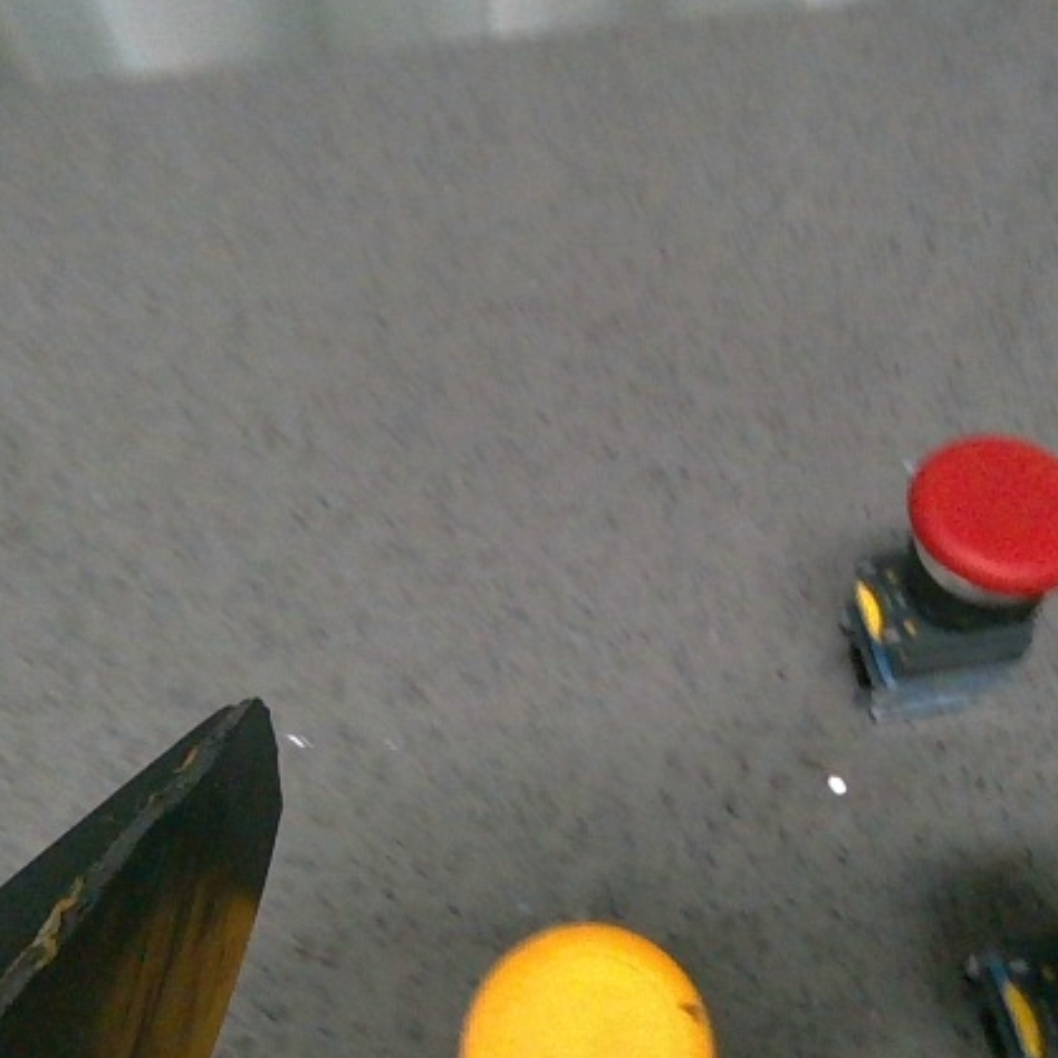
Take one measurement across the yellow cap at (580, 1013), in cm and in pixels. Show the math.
Real size ≈ 3.6 cm
Opposite edges: (468, 1013), (705, 1013)
Size in pixels = 705 - 468 = 237 px
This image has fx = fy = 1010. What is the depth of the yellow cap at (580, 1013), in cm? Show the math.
Depth = focal length · real size / size in pixels = 1010 · 3.6 / 237 = 15.3 cm
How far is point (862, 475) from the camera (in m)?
0.304
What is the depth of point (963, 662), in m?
0.233
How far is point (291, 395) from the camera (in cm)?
33.1
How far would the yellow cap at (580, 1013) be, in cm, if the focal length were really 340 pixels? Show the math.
Depth = focal length · real size / size in pixels = 340 · 3.6 / 237 = 5.2 cm
